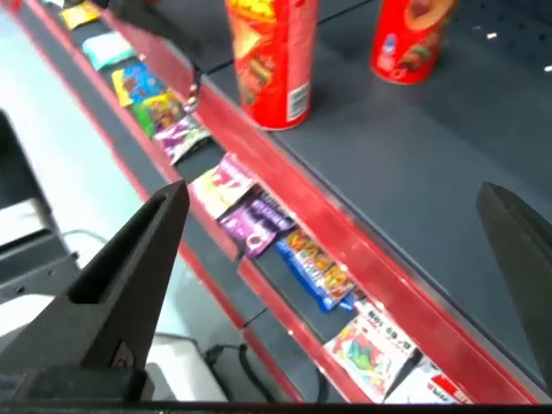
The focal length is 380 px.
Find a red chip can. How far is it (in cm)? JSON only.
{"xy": [414, 18], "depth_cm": 33.7}
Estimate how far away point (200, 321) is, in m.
1.14
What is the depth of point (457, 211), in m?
0.31
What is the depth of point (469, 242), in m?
0.29
